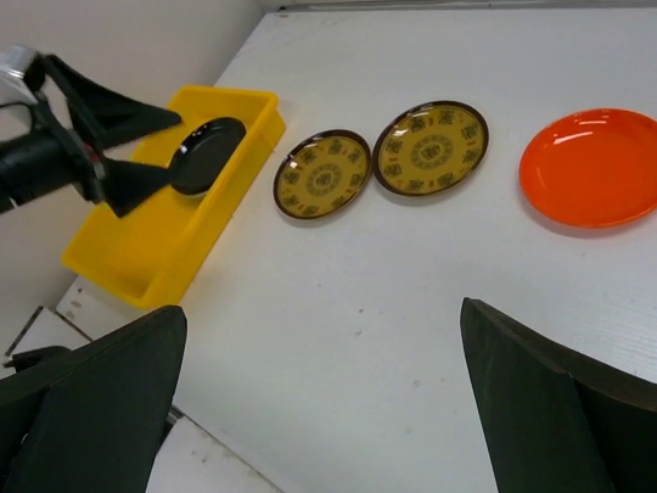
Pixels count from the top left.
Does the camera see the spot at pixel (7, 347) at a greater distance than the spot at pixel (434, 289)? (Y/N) Y
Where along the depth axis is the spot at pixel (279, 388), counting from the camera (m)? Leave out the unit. 0.551
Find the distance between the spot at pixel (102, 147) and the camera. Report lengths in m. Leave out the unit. 0.417
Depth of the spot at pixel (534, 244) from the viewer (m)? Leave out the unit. 0.498
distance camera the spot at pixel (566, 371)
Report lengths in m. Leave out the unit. 0.085
